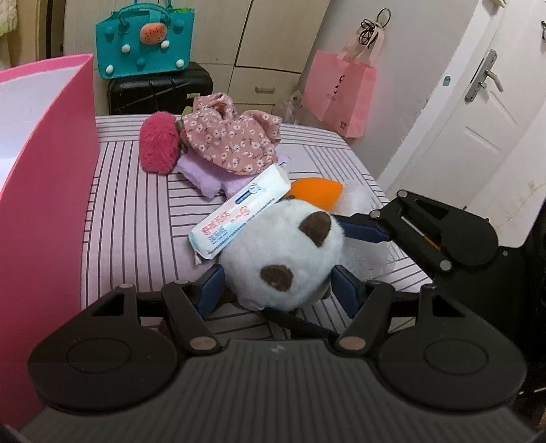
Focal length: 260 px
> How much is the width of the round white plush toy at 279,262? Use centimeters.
roughly 7.6 cm
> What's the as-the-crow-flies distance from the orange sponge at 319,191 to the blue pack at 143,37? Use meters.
roughly 0.682 m
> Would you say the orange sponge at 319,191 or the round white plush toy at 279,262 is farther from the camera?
the orange sponge
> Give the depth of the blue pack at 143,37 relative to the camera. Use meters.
roughly 0.510 m
